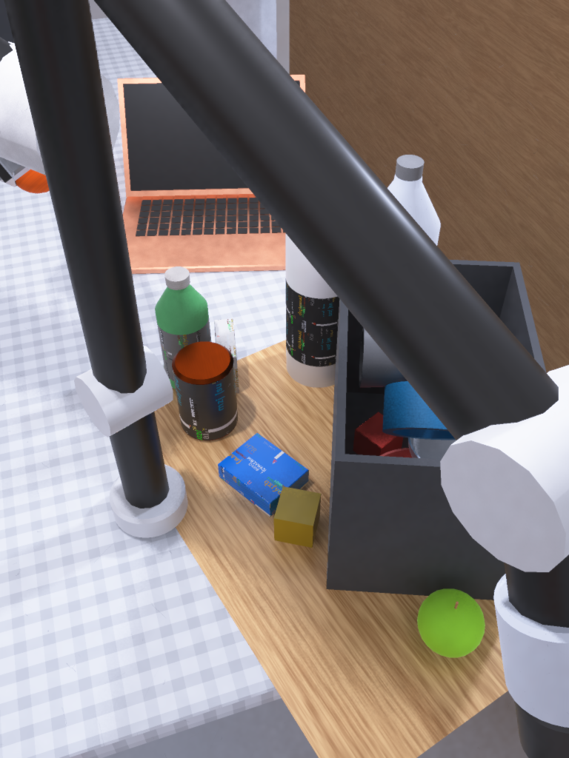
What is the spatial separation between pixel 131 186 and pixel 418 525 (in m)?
0.885

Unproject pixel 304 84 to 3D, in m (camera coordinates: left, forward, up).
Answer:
(-0.034, 1.292, 0.513)

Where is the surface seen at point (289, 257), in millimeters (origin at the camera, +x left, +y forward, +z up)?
(-6, 887, 144)

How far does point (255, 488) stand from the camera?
33.83 inches

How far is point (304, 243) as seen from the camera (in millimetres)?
346

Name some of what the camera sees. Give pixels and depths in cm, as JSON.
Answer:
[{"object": "can", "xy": [205, 390], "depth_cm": 87.5}, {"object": "cube", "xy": [374, 438], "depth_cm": 88.7}]

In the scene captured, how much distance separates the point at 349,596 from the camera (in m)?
0.792

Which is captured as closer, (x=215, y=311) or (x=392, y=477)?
(x=392, y=477)

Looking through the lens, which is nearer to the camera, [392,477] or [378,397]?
[392,477]

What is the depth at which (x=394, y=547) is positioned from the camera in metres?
0.730

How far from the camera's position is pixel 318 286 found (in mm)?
887

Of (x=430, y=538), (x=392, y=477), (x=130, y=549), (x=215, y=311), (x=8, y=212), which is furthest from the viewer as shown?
(x=8, y=212)

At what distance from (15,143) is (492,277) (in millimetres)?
521

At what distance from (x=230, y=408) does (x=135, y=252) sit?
0.419 m

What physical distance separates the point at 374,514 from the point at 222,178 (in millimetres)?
821

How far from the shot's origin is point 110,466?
91.7cm

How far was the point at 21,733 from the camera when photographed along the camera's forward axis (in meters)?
0.696

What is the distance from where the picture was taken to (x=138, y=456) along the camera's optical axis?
0.766m
